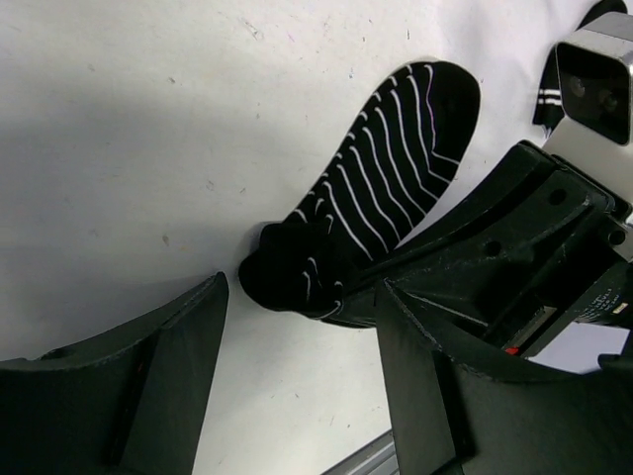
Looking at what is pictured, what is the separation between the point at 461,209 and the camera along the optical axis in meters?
0.192

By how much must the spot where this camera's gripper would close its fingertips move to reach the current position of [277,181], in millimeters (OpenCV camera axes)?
(-10, -42, 10)

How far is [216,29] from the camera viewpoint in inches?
4.84

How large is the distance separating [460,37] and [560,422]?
0.238 m

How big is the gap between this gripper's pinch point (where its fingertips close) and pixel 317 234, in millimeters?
33

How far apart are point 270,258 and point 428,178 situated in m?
0.128

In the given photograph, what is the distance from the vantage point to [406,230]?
23.3 centimetres

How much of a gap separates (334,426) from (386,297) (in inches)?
6.44

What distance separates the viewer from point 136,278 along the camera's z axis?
0.421 ft

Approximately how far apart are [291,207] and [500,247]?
9.5cm

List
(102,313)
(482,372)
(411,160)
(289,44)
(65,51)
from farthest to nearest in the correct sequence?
(411,160) → (289,44) → (102,313) → (65,51) → (482,372)

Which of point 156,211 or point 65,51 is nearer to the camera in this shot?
point 65,51

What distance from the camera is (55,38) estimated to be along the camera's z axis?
0.311 feet

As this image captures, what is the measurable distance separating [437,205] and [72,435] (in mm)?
248

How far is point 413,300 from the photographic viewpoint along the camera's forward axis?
118 mm

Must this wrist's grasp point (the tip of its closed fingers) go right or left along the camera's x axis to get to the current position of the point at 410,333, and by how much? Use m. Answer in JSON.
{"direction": "right", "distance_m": 0.029}

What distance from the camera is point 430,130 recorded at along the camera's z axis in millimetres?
227

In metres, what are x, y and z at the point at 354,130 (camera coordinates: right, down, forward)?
(0.019, -0.052, 0.183)

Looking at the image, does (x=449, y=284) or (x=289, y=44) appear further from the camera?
(x=449, y=284)

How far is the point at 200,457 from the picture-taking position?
17.5 cm

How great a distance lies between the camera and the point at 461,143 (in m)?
0.254

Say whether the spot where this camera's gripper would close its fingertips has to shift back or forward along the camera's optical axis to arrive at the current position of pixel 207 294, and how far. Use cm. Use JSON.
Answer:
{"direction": "back", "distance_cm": 2.5}

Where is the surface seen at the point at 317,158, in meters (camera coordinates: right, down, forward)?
(0.001, -0.036, 0.173)

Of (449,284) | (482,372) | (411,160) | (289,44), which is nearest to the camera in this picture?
(482,372)

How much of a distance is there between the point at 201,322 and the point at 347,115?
113mm

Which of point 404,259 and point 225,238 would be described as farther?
point 404,259

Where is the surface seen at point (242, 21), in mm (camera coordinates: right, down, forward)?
(-24, -73, 128)
